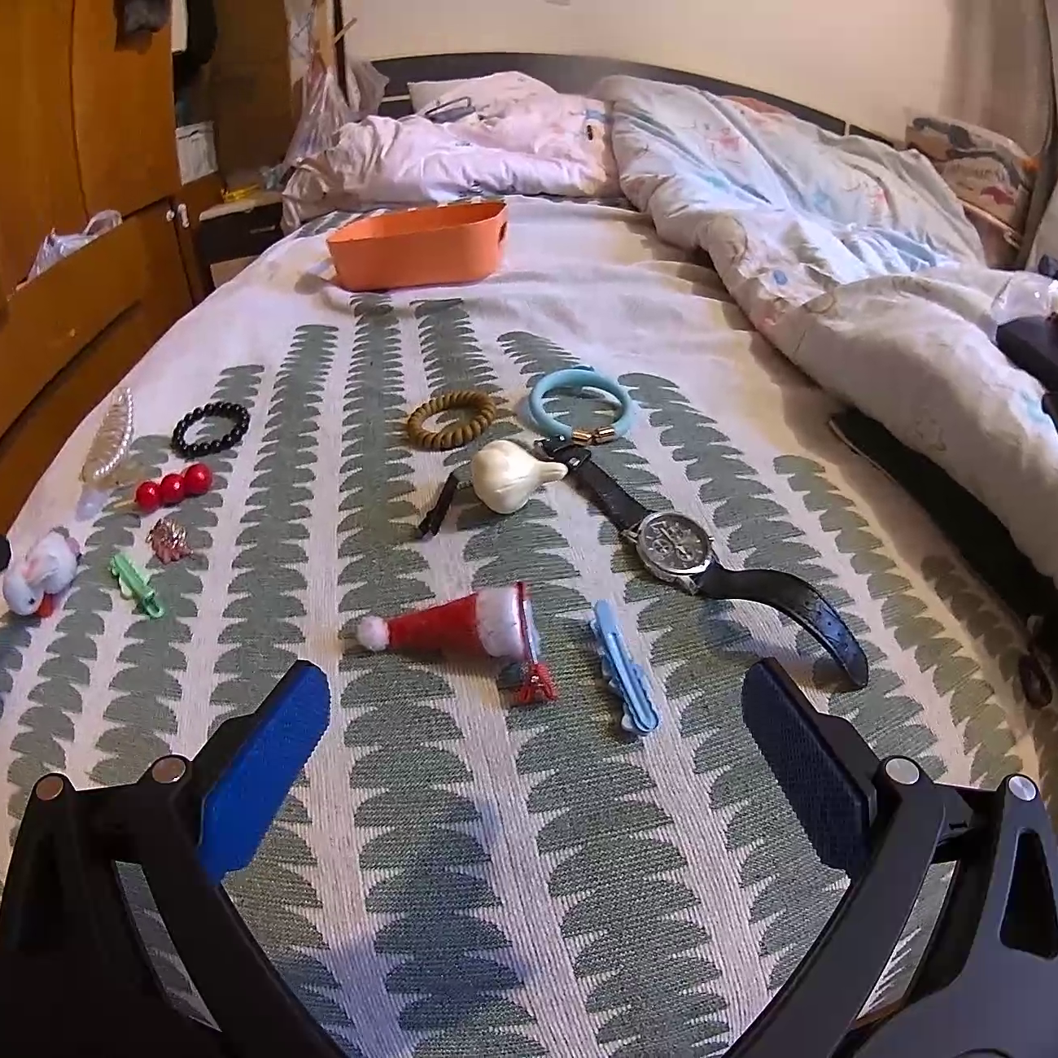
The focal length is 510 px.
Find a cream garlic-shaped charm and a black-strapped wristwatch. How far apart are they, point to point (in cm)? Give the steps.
Cream garlic-shaped charm: at (506, 472), depth ~ 22.1 cm
Black-strapped wristwatch: at (674, 545), depth ~ 23.2 cm
Offset across the image ~ 8.5 cm
Depth offset = 23.2 - 22.1 = 1.1 cm
Straight-line distance = sqrt(offset across the image**2 + depth offset**2) = sqrt(8.5**2 + 1.1**2) = 8.6 cm
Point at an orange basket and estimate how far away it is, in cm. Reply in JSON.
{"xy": [430, 244], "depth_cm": 44.9}
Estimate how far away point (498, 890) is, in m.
0.136
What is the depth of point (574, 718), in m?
0.180
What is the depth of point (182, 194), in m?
1.078
